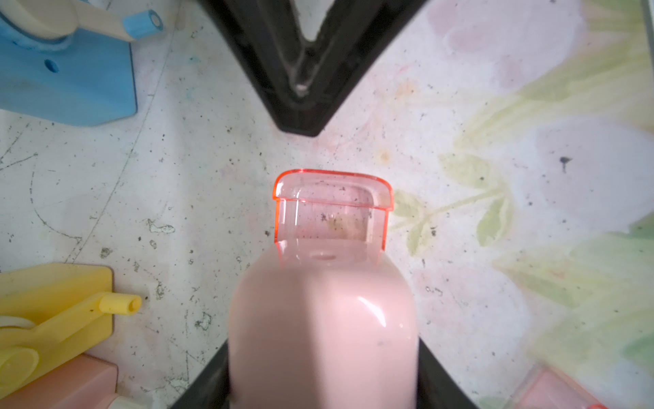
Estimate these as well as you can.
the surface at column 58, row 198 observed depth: 172 millimetres
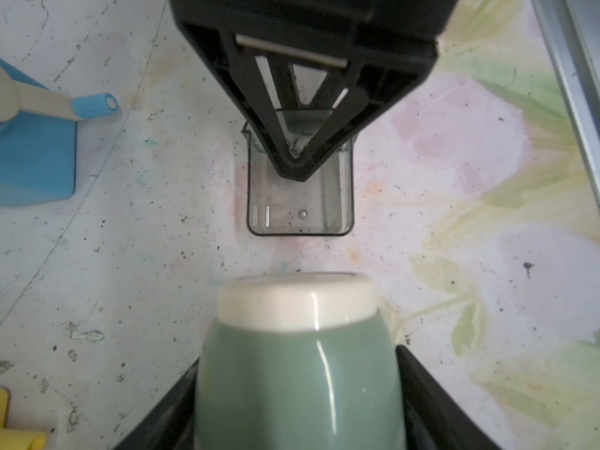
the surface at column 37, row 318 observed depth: 149 millimetres
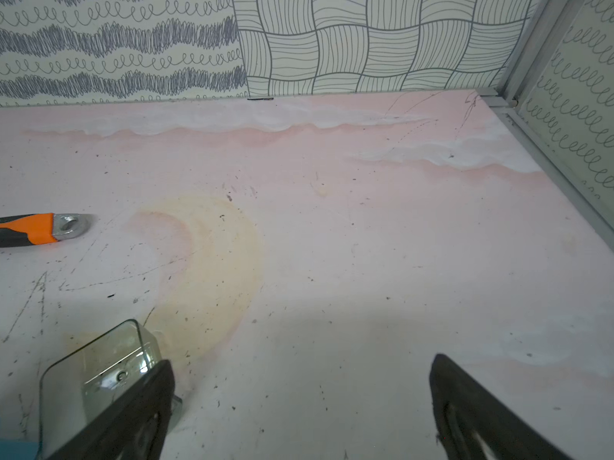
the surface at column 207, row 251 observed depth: 210 millimetres
